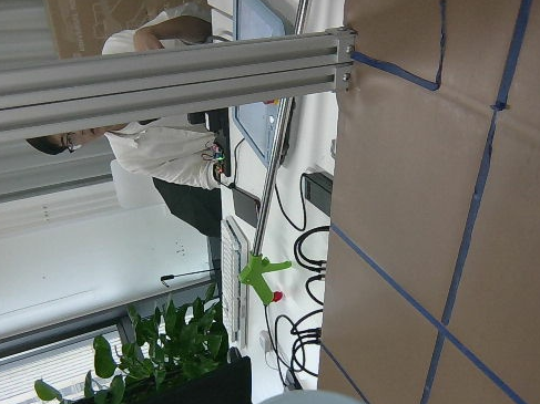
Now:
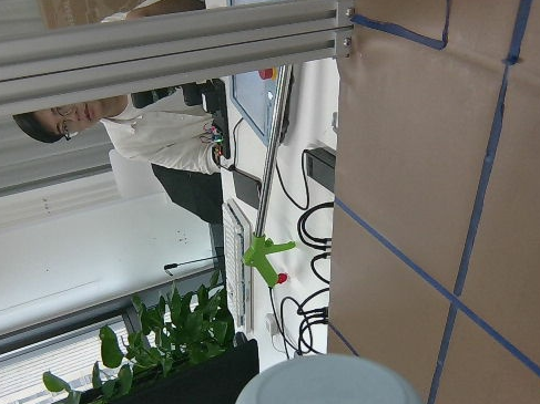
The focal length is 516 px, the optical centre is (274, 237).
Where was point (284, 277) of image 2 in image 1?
[279, 295]
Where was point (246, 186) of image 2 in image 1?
[245, 204]
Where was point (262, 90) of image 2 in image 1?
[264, 113]
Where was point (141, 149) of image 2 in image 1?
[143, 163]
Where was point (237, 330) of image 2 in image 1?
[231, 345]
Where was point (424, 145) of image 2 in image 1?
[416, 179]
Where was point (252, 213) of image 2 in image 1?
[250, 230]
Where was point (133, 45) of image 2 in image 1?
[142, 76]
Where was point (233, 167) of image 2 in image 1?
[233, 185]
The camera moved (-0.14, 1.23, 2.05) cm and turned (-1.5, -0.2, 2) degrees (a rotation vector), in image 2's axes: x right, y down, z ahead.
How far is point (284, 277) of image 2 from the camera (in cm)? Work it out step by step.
Same point in image 1: (279, 295)
Lens distortion: small
With the camera's turn undone = (279, 295) rotated by (1.5, 0.2, -2) degrees = (283, 281)
Parallax in y = 281 - 277 = 4 px, too small to triangulate
Depth ≈ 116.6 cm
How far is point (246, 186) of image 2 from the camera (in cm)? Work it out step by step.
Same point in image 1: (245, 204)
Lens distortion: small
With the camera's turn undone = (245, 204) rotated by (1.5, 0.2, -2) degrees = (245, 191)
Parallax in y = 191 - 186 = 5 px, too small to triangulate
Depth ≈ 122.2 cm
